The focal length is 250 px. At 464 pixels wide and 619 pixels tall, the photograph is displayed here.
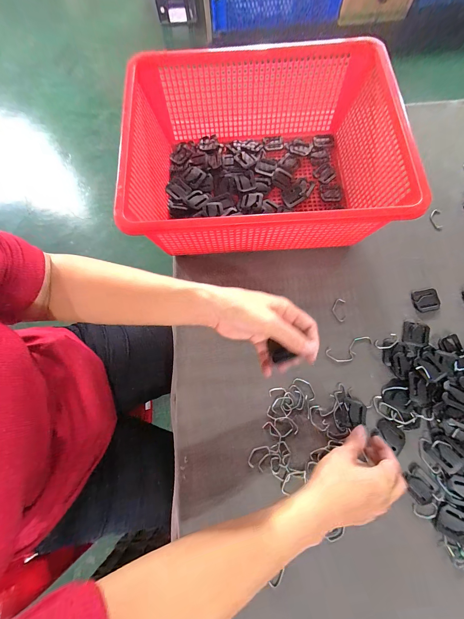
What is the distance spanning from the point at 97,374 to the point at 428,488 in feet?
1.619

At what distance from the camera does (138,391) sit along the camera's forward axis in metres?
0.489

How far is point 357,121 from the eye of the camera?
16.26 inches

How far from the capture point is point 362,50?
37.6 centimetres

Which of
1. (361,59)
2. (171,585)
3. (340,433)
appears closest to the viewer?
(171,585)

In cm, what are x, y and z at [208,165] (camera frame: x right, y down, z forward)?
(-4.2, -25.9, 44.2)

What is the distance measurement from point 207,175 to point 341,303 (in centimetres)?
32.0

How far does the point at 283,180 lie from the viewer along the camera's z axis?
44.6 cm

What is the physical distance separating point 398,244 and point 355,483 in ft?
1.162

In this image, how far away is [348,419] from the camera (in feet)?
1.111

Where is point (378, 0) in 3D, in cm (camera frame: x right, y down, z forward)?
(100.4, -211.8, 168.1)

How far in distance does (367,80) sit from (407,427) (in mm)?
526

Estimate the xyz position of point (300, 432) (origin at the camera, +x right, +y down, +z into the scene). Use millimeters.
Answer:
(95, 170, 339)

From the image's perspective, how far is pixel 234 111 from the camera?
43.9cm

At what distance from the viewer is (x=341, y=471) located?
25.6cm

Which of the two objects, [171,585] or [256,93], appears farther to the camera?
[256,93]

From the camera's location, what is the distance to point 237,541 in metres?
0.231

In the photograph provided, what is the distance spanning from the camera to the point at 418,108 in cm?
50.1

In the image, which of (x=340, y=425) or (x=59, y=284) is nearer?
(x=59, y=284)

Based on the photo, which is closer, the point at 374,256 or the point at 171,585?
the point at 171,585

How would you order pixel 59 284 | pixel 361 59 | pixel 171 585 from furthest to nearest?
pixel 361 59 → pixel 59 284 → pixel 171 585

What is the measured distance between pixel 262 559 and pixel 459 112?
2.749 ft

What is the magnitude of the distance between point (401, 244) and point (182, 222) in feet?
1.172
